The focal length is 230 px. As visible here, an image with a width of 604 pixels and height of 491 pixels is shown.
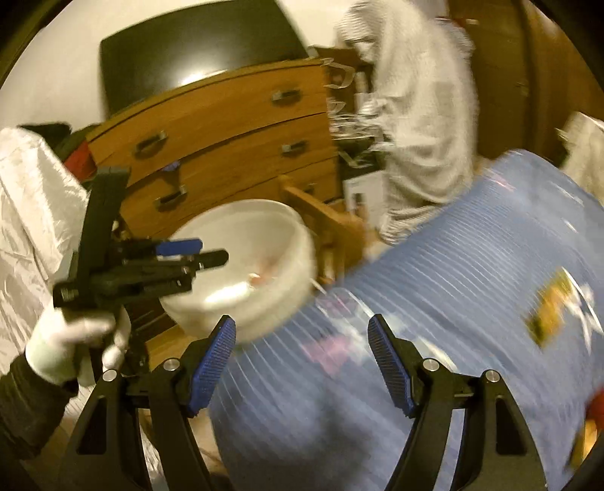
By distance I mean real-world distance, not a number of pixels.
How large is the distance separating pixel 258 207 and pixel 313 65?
1.925 feet

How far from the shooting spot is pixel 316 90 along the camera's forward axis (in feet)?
2.103

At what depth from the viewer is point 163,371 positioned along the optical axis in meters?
0.066

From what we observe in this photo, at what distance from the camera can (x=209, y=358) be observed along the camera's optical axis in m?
0.080

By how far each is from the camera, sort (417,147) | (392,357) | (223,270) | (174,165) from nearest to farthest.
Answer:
(392,357) → (223,270) → (174,165) → (417,147)

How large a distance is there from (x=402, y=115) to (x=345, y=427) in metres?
1.233

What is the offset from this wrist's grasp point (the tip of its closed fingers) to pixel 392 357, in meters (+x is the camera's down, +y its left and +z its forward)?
(0.001, -0.034, -0.050)

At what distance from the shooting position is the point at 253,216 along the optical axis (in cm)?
42.7

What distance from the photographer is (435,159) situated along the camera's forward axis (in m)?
1.006

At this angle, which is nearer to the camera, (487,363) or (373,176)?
(487,363)

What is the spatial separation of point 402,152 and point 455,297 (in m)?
0.885

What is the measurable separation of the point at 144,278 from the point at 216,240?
1.002ft

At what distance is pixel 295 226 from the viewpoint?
0.356 m

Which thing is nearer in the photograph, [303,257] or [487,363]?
[487,363]

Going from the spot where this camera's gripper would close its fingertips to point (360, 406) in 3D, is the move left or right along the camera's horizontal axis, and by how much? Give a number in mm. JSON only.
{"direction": "right", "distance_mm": 50}

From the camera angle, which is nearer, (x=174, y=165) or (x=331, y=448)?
(x=331, y=448)

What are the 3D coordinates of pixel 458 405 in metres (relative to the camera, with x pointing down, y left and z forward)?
(0.054, -0.057, 0.058)

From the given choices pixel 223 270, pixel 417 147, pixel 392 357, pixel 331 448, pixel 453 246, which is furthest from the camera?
pixel 417 147

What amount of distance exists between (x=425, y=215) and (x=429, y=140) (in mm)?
405

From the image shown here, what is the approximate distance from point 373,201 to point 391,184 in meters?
0.127

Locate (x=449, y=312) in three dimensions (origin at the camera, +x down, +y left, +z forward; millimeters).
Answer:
(61, -171, 225)

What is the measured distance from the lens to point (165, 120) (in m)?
0.465

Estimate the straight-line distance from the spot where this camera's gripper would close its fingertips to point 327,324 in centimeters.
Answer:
11.4

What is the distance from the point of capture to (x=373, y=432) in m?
0.149

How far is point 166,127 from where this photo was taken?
1.575ft

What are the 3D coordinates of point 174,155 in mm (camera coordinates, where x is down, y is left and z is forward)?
(-293, 361, 539)

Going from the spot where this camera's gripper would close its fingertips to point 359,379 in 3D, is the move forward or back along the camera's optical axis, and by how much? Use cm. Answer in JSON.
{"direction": "forward", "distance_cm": 5.5}
